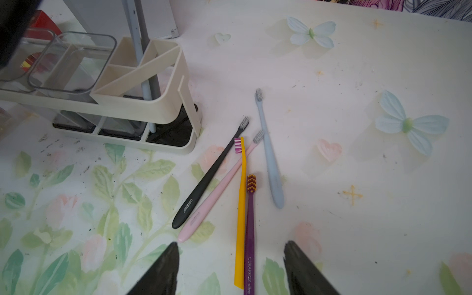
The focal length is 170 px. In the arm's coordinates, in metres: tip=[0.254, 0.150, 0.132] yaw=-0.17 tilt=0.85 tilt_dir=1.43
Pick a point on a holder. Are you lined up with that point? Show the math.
Holder: at (127, 109)
Where the gripper would land if it went straight down: (235, 236)
Gap right in the picture ≈ -0.107 m
Gap up in the picture ≈ 0.111 m
Picture right, in the arm's axes = (cos(yaw), sin(yaw)) = (cos(-0.17), sin(-0.17)) = (0.986, -0.169)
Picture up, in the arm's axes = (-sin(yaw), cos(yaw)) = (0.169, 0.986)
Move = gap right · picture right + gap up · picture up = -0.107 · (0.986, -0.169) + 0.111 · (0.169, 0.986) = (-0.087, 0.128) m
Target = tip + move = (0.254, 0.150) + (-0.087, 0.128) = (0.167, 0.278) m
Distance to move = √((-0.087)² + 0.128²) = 0.155 m
Lined up (within 0.02 m)? 0.155 ≥ 0.02, so no
